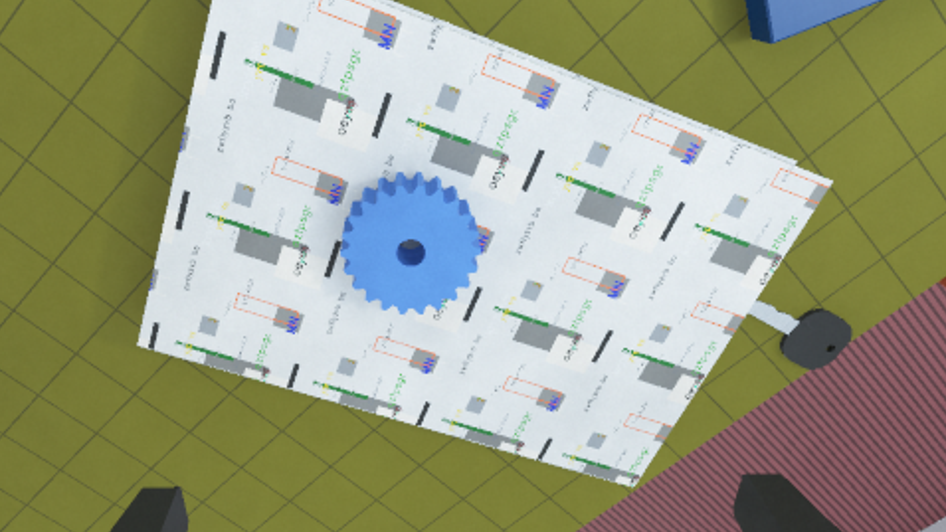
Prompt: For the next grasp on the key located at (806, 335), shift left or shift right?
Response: Right

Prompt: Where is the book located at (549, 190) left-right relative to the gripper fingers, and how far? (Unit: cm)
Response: Right 4.5 centimeters

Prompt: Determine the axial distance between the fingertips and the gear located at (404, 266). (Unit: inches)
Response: About 5.6 inches

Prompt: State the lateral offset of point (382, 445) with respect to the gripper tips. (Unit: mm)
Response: Left 21 millimeters

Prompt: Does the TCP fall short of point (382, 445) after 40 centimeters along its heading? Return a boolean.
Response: False

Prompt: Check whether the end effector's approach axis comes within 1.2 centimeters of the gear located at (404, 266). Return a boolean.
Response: False

